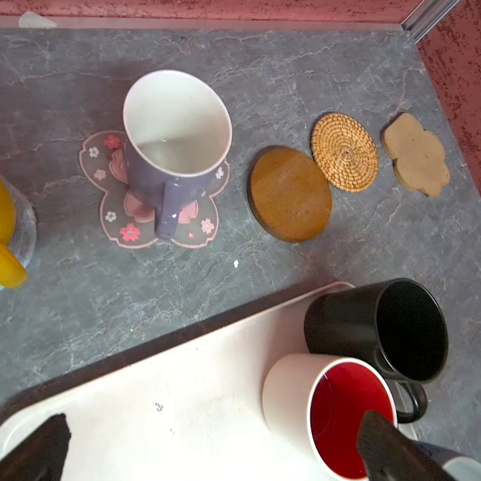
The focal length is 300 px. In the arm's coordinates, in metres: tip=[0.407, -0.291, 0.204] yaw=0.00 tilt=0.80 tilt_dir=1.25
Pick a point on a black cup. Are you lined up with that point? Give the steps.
Black cup: pixel (361, 313)
Where the gripper would land if lowered straight down: (150, 378)
Error right in the picture ≈ 0.166 m
Error up in the picture ≈ 0.050 m
Picture right, in the arm's axes = (cos(yaw), sin(yaw)) = (cos(0.00), sin(0.00)) = (1.000, 0.000)
Picture up, in the arm's axes = (-sin(yaw), cos(yaw)) = (0.000, 1.000)
Move = error right × picture right + error up × picture up = 0.166 × (1.000, 0.000) + 0.050 × (0.000, 1.000) = (0.166, 0.050) m
Goal = tip + move = (0.407, -0.291) + (0.166, 0.050) = (0.573, -0.241) m
Length of the move = √(0.166² + 0.050²) = 0.173 m
Lined up (within 0.02 m)? 0.173 ≥ 0.02, so no
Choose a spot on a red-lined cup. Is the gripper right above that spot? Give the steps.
Red-lined cup: pixel (323, 413)
Where the gripper would land if lowered straight down: (150, 378)
Error right in the picture ≈ 0.173 m
Error up in the picture ≈ -0.035 m
Picture right, in the arm's axes = (cos(yaw), sin(yaw)) = (cos(0.00), sin(0.00)) = (1.000, 0.000)
Picture up, in the arm's axes = (-sin(yaw), cos(yaw)) = (0.000, 1.000)
Move = error right × picture right + error up × picture up = 0.173 × (1.000, 0.000) + (-0.035) × (0.000, 1.000) = (0.173, -0.035) m
Goal = tip + move = (0.407, -0.291) + (0.173, -0.035) = (0.580, -0.326) m
Length of the move = √(0.173² + (-0.035)²) = 0.177 m
Lined up (within 0.02 m)? 0.177 ≥ 0.02, so no
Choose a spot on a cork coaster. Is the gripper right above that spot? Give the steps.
Cork coaster: pixel (344, 145)
Where the gripper would land if lowered straight down: (150, 378)
Error right in the picture ≈ 0.243 m
Error up in the picture ≈ 0.271 m
Picture right, in the arm's axes = (cos(yaw), sin(yaw)) = (cos(0.00), sin(0.00)) = (1.000, 0.000)
Picture up, in the arm's axes = (-sin(yaw), cos(yaw)) = (0.000, 1.000)
Move = error right × picture right + error up × picture up = 0.243 × (1.000, 0.000) + 0.271 × (0.000, 1.000) = (0.243, 0.271) m
Goal = tip + move = (0.407, -0.291) + (0.243, 0.271) = (0.650, -0.020) m
Length of the move = √(0.243² + 0.271²) = 0.364 m
Lined up (within 0.02 m)? 0.364 ≥ 0.02, so no
